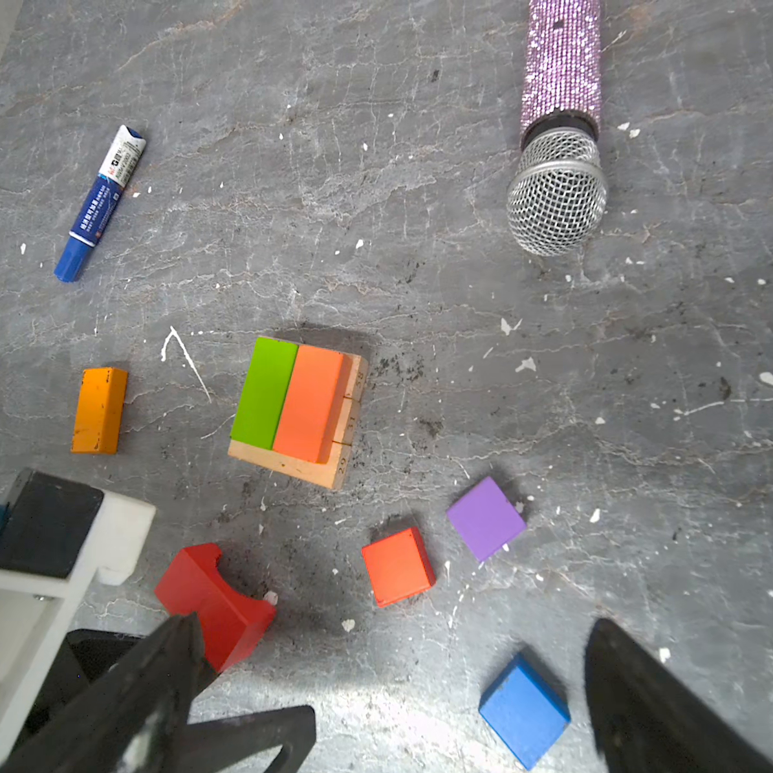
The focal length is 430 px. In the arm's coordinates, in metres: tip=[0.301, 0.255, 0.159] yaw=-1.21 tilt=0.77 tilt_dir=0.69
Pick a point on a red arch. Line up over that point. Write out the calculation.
Red arch: at (213, 605)
Spot straight below the gripper: (470, 559)
Offset right in the image ≈ -0.137 m
Offset up in the image ≈ -0.023 m
Image right, in the arm's axes = (cos(yaw), sin(yaw)) = (cos(-1.21), sin(-1.21)) = (0.353, -0.936)
Image up, in the arm's axes = (-sin(yaw), cos(yaw)) = (0.936, 0.353)
Move = offset right × image right + offset up × image up = -0.137 × (0.353, -0.936) + (-0.023) × (0.936, 0.353) = (-0.070, 0.120) m
Goal = tip + move = (0.301, 0.255) + (-0.070, 0.120) = (0.231, 0.375) m
Distance to move = √((-0.070)² + 0.120²) = 0.139 m
Lined up to begin with (within 0.02 m)? 0.139 ≥ 0.02, so no
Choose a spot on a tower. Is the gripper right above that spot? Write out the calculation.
Tower: at (297, 409)
Spot straight below the gripper: (470, 559)
Offset right in the image ≈ -0.091 m
Offset up in the image ≈ 0.076 m
Image right, in the arm's axes = (cos(yaw), sin(yaw)) = (cos(-1.21), sin(-1.21)) = (0.353, -0.936)
Image up, in the arm's axes = (-sin(yaw), cos(yaw)) = (0.936, 0.353)
Move = offset right × image right + offset up × image up = -0.091 × (0.353, -0.936) + 0.076 × (0.936, 0.353) = (0.039, 0.112) m
Goal = tip + move = (0.301, 0.255) + (0.039, 0.112) = (0.340, 0.367) m
Distance to move = √(0.039² + 0.112²) = 0.119 m
Lined up (within 0.02 m)? 0.119 ≥ 0.02, so no
